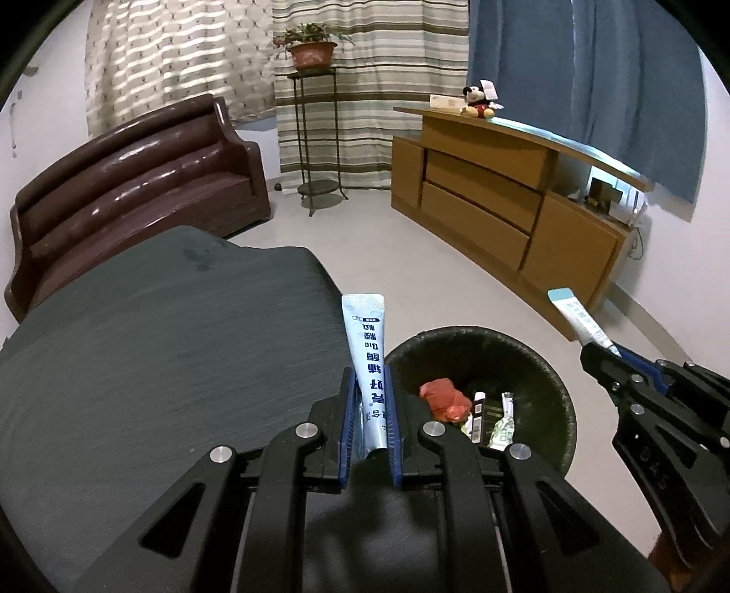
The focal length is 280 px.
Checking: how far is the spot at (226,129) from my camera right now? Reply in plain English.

From the viewpoint of this photo, the spot at (226,129) is 1.411 metres away.

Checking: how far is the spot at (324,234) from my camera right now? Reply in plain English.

From the viewpoint of this photo, the spot at (324,234) is 1.455 metres away.

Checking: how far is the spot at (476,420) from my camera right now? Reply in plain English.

From the viewpoint of this photo, the spot at (476,420) is 0.317 metres away.

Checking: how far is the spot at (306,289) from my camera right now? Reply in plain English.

From the viewpoint of this photo, the spot at (306,289) is 0.237 metres away.

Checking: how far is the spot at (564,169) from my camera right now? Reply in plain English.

From the viewpoint of this photo, the spot at (564,169) is 0.712 metres away.

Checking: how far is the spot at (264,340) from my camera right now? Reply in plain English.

From the viewpoint of this photo, the spot at (264,340) is 0.194 metres away.

